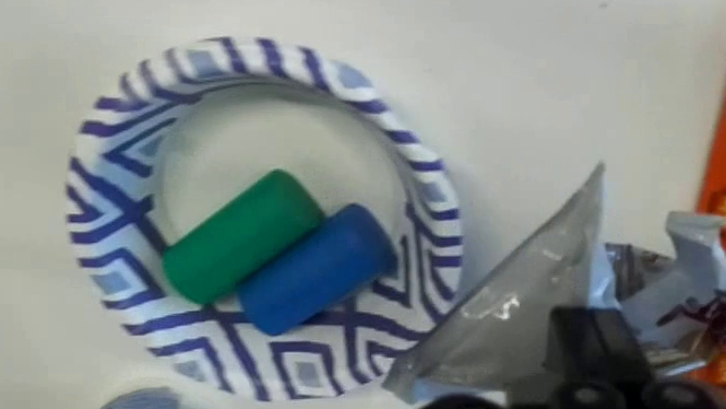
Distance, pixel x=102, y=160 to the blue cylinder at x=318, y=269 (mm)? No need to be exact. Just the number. 88
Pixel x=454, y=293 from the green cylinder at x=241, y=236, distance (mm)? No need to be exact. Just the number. 86
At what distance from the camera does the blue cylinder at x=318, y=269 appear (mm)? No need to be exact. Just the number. 319
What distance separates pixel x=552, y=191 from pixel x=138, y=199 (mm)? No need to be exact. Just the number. 167
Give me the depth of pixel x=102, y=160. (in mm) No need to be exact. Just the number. 305
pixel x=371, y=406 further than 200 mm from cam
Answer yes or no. yes
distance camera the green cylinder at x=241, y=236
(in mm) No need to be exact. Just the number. 317
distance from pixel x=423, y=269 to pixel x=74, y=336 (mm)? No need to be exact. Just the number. 178
